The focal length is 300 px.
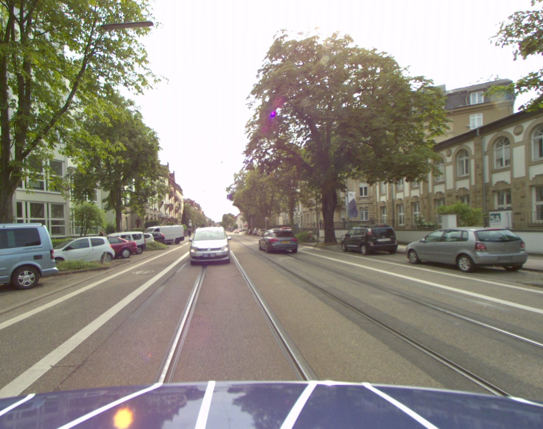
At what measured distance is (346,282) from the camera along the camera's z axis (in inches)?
365

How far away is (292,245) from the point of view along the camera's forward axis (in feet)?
55.5

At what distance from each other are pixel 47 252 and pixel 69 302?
2.48 meters

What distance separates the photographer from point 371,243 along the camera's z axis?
17.0m

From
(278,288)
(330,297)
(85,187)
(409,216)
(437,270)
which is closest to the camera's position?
(330,297)

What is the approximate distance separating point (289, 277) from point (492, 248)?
6.05 m

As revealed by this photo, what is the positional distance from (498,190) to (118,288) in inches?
984

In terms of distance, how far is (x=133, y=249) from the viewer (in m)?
17.3

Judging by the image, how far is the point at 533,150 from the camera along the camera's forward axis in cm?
2183

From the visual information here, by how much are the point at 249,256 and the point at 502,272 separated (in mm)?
10565

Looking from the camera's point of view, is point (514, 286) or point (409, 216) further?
point (409, 216)

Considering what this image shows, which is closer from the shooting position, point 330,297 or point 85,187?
point 330,297

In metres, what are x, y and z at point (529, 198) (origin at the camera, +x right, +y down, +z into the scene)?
(15.08, -0.83, 21.71)

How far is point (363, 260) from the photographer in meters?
15.9

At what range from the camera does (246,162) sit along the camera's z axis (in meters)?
27.1

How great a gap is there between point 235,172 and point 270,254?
2170 inches

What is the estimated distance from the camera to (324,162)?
970 inches

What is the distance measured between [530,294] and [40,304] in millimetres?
11912

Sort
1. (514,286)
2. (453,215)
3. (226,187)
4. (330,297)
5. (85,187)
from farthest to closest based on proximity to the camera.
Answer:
(226,187)
(85,187)
(453,215)
(514,286)
(330,297)

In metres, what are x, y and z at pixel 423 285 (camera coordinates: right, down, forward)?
(3.96, 1.96, 9.05)

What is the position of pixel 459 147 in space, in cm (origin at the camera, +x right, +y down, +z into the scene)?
(1398, -504, 2694)

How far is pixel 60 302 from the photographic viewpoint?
21.7ft

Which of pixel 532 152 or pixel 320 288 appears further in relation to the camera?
pixel 532 152
